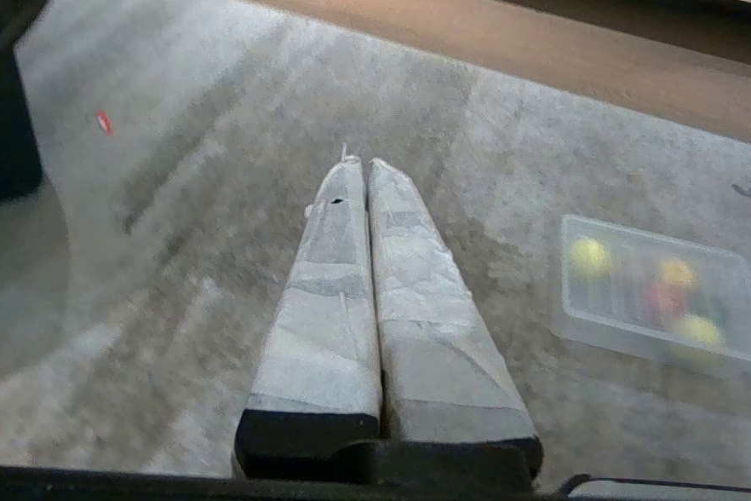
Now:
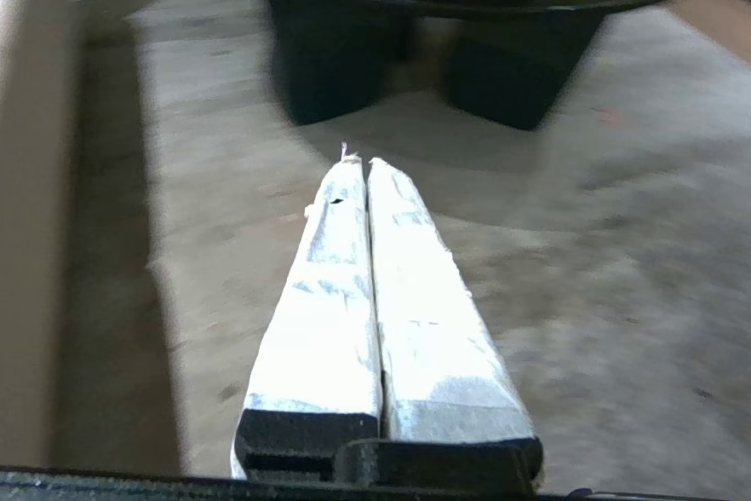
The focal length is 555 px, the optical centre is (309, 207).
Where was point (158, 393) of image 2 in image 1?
out of view
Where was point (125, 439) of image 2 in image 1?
out of view
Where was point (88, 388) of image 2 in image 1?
out of view
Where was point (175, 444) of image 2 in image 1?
out of view
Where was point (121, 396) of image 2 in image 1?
out of view
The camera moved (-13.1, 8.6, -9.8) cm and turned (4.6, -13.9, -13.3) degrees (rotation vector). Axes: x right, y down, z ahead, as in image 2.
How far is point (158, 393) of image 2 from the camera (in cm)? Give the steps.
Same point in image 1: out of view, so can't triangulate
Estimated depth ≈ 77.9 cm
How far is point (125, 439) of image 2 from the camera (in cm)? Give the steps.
Same point in image 1: out of view, so can't triangulate
Estimated depth ≈ 73.7 cm
